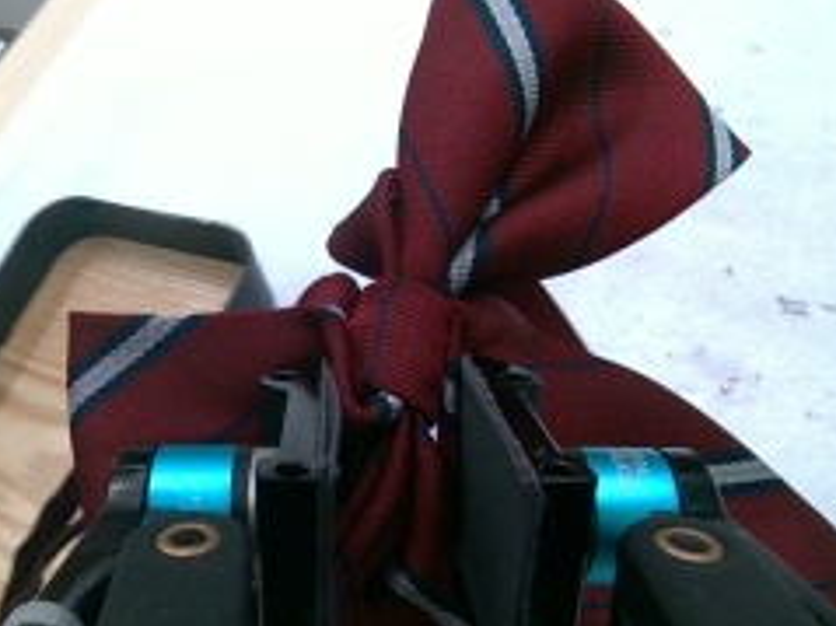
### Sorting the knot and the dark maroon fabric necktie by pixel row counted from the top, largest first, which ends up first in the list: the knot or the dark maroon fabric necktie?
the knot

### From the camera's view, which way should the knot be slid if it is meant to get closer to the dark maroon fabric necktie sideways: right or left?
right

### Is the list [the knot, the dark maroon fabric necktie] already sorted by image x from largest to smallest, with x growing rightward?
no

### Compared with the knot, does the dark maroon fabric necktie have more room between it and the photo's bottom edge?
yes

